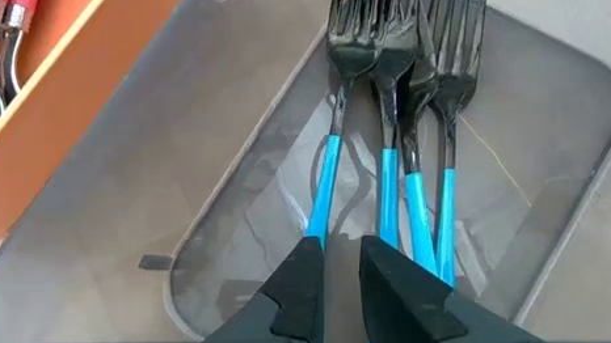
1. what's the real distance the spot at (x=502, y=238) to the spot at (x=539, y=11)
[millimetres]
Best guess: 95 millimetres.
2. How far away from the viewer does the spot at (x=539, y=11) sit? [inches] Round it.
The spot at (x=539, y=11) sits about 7 inches away.
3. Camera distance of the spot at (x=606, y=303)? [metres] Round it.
About 0.15 metres from the camera.
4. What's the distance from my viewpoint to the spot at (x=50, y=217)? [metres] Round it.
Approximately 0.17 metres.
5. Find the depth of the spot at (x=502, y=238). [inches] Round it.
Roughly 6 inches from the viewpoint.
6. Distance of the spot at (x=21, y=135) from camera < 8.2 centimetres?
no
